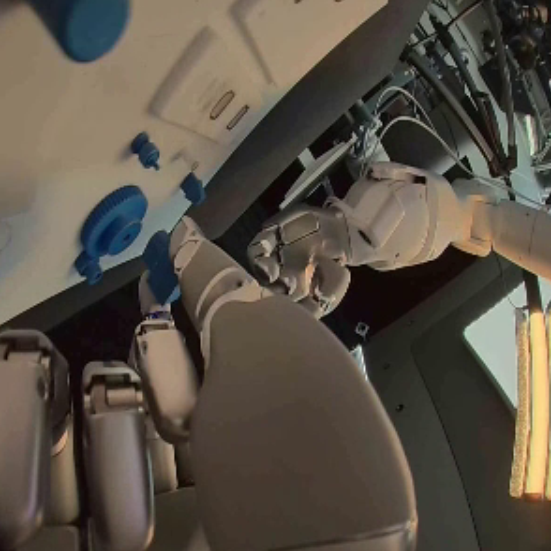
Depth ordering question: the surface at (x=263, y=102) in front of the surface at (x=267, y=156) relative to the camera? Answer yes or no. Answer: Yes
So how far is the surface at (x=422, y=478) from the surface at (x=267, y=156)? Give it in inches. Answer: 71.2
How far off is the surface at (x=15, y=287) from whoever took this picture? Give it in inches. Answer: 4.4
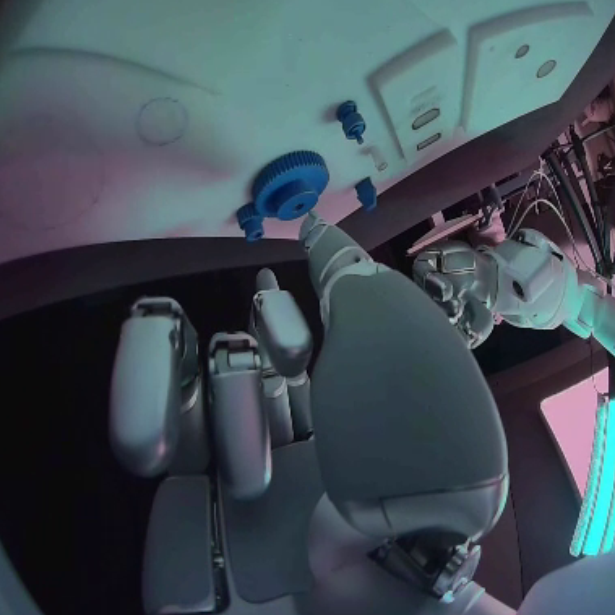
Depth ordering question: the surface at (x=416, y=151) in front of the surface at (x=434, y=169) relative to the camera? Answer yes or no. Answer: Yes
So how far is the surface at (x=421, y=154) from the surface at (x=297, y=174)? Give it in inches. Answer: 5.2
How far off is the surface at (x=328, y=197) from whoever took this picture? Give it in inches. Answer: 8.5
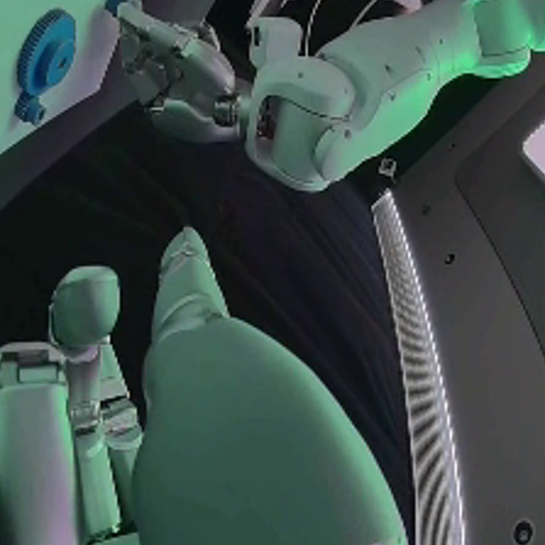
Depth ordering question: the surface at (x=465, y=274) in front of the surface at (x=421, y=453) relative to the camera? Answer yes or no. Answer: No
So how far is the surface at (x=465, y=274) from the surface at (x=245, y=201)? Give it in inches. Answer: 55.3
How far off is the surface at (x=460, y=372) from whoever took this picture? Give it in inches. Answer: 62.8
